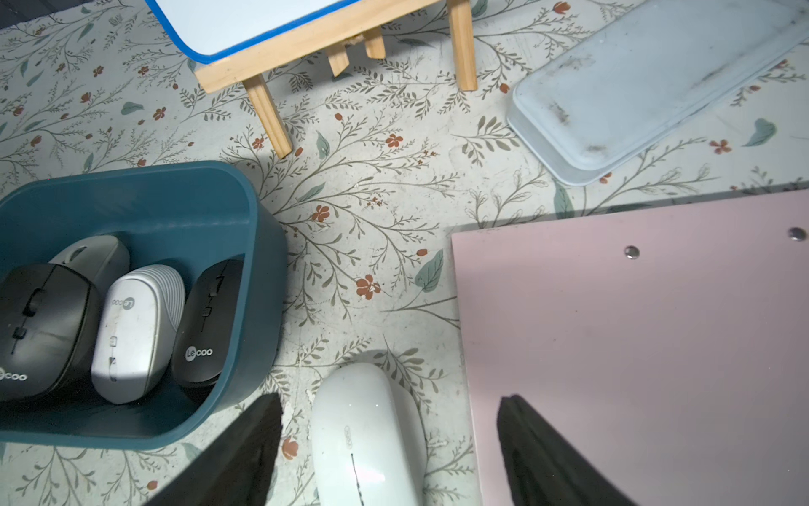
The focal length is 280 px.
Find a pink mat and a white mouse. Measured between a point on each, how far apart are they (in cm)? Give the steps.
Pink mat: at (635, 350), depth ≈ 16.8 cm
White mouse: at (367, 438), depth ≈ 16.3 cm
Gap across the image ≈ 16.5 cm
Depth gap = 16.8 − 16.3 = 0.5 cm
Total distance = √(gap across the image² + depth gap²) = √(16.5² + 0.5²) = 16.5 cm
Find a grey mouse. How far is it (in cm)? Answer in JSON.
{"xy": [94, 259], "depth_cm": 24.3}
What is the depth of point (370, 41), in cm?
21.5
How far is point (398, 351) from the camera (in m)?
0.205
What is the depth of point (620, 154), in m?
0.191
